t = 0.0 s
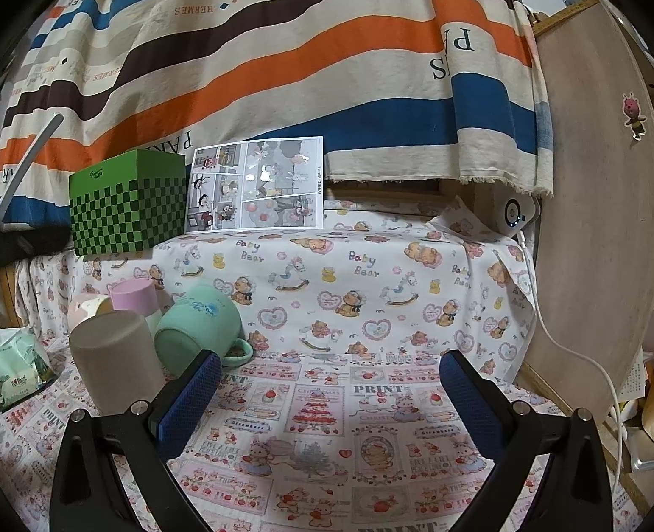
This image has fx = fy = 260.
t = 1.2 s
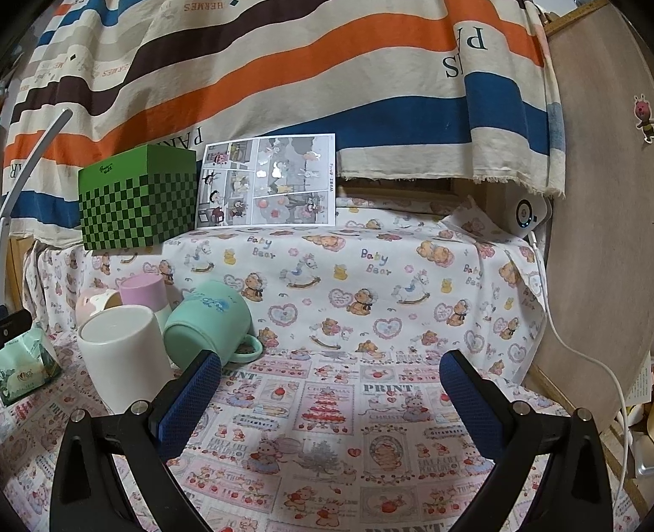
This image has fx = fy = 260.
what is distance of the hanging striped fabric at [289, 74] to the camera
34.4 centimeters
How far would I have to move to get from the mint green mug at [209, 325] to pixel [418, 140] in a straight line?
32.3 centimeters
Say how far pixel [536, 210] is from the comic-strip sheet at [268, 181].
40.2 centimeters
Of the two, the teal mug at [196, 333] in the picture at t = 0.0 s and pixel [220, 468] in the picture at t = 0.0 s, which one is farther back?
the teal mug at [196, 333] in the picture at t = 0.0 s
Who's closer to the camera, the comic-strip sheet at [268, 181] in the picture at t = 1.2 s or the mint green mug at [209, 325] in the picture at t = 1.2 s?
the mint green mug
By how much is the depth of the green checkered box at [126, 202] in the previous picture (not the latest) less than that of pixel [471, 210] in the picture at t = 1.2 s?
11.4 centimeters
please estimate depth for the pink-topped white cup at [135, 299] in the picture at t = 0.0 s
24.2 centimeters
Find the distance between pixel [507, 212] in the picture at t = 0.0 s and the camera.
32.5 centimeters
